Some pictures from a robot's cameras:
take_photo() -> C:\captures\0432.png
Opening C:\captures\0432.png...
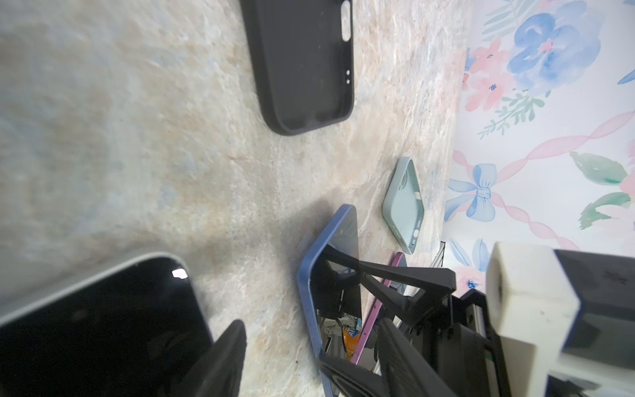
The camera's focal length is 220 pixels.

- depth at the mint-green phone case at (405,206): 11.9 inches
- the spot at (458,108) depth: 19.9 inches
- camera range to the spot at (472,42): 21.1 inches
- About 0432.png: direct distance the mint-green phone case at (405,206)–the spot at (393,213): 1.7 inches
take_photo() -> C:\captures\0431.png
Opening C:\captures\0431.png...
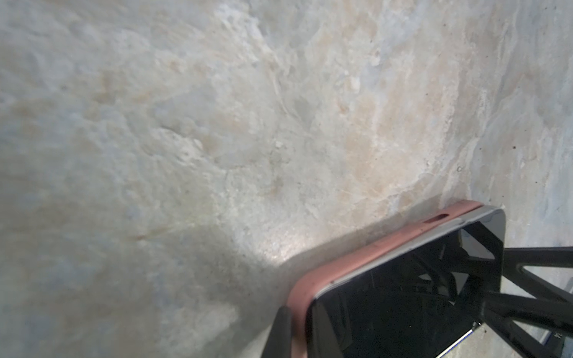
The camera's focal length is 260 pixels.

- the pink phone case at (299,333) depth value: 3.6 inches
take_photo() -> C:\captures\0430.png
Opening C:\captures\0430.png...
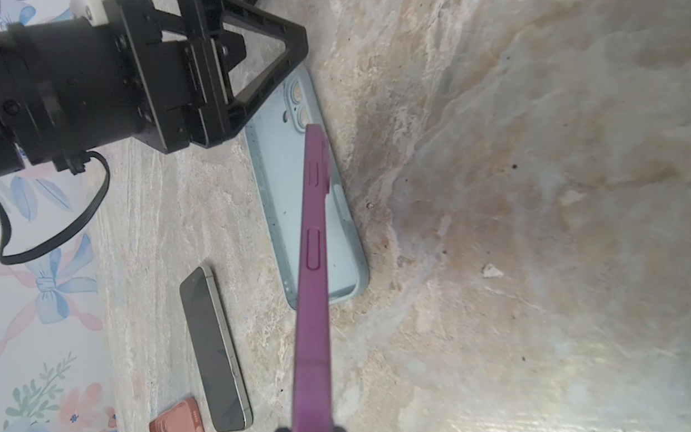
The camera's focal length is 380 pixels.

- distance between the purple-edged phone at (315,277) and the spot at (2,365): 30.7 inches
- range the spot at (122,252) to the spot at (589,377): 23.5 inches
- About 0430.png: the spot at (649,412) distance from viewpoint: 5.6 inches
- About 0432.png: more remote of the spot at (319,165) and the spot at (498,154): The spot at (498,154)
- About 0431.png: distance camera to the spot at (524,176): 7.9 inches
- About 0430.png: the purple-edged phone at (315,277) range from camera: 4.2 inches
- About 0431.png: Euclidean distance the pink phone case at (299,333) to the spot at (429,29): 5.4 inches
